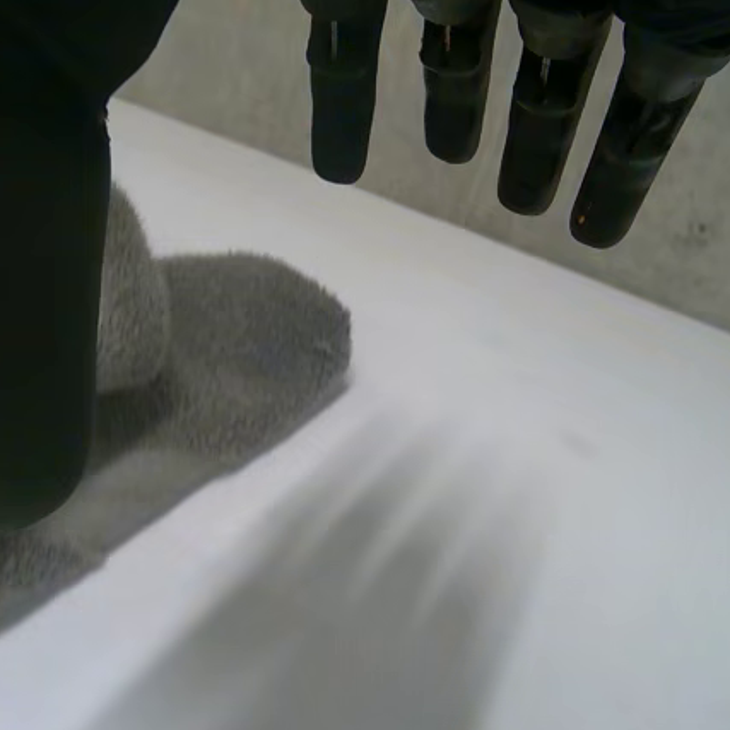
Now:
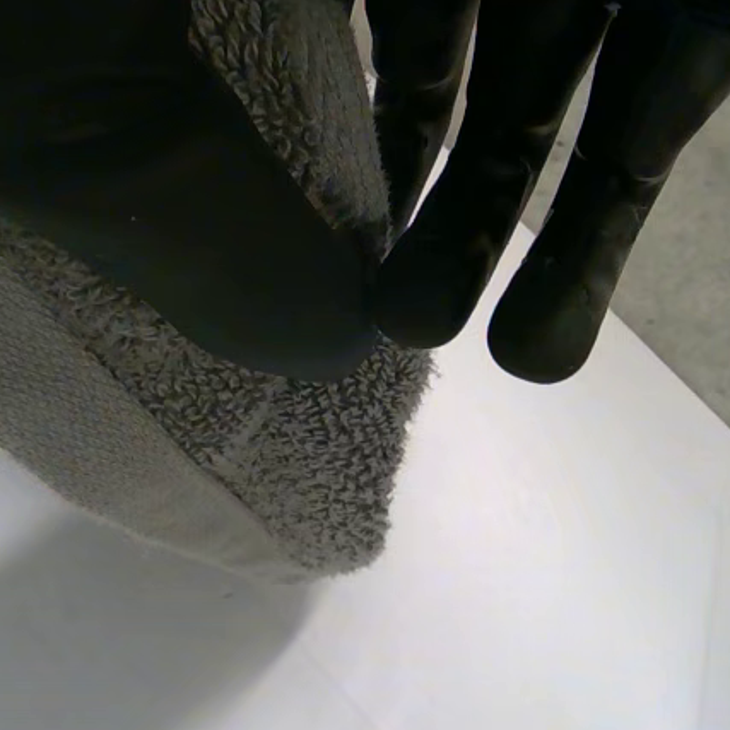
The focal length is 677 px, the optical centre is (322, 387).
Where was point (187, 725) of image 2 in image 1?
out of view
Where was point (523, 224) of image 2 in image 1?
[694, 319]
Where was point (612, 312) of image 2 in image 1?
out of view
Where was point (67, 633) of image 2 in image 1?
out of view
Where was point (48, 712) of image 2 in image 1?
out of view
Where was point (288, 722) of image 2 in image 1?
out of view
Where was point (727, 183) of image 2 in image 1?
out of view
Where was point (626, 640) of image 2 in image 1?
out of view
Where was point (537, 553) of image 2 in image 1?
out of view
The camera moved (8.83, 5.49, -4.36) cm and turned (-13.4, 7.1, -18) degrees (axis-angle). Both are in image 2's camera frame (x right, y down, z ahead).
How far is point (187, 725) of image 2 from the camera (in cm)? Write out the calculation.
Same point in image 1: out of view, so can't triangulate
Depth by eye: about 21.5 cm
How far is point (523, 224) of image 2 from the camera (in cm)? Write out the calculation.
Same point in image 1: (694, 319)
Lens distortion: small
Corrected for the turn = (694, 319) rotated by (13.4, -7.1, 18) degrees = (628, 269)
Parallax in x = 628 - 523 = 105 px
Pixels from centre = 628 - 322 = 306 px
Depth = (focal length * move right - pixels from centre * move ahead) / parallax = (677 * 8.83 - 306 * (-4.36)) / 105 = (5977.91 - (-1334.16)) / 105 = 7312.07 / 105 = 69.6 cm
